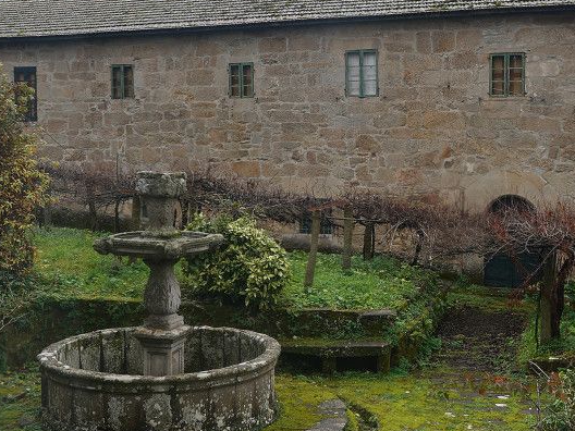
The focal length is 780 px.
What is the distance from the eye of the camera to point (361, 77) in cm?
1603

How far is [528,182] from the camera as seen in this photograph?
1467 cm

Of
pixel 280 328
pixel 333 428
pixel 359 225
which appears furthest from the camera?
pixel 359 225

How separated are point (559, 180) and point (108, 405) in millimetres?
10278

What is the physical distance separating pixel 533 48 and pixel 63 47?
11.1m

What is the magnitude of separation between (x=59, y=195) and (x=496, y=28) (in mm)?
10548

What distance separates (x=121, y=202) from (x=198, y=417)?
36.0 ft

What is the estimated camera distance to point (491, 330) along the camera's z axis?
12.3m

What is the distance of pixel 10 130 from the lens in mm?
10833

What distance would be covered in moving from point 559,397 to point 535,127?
373 inches

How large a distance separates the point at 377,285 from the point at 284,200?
176 inches

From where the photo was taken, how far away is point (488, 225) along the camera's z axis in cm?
1331

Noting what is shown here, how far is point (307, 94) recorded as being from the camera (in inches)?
651

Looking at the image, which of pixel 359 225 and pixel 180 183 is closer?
pixel 180 183

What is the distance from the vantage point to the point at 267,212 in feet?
51.4

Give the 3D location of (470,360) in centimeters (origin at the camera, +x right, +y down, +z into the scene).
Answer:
(255, 201, 1070)

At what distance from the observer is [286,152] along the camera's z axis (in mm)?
16860

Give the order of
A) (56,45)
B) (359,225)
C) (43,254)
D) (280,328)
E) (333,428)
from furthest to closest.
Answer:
1. (56,45)
2. (359,225)
3. (43,254)
4. (280,328)
5. (333,428)

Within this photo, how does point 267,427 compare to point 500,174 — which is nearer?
point 267,427

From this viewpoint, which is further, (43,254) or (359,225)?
(359,225)

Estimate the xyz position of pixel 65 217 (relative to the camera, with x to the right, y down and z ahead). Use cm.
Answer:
(-504, 3, 1834)

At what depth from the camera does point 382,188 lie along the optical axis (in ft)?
52.3

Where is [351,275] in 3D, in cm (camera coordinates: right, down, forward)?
(103, 96, 1245)
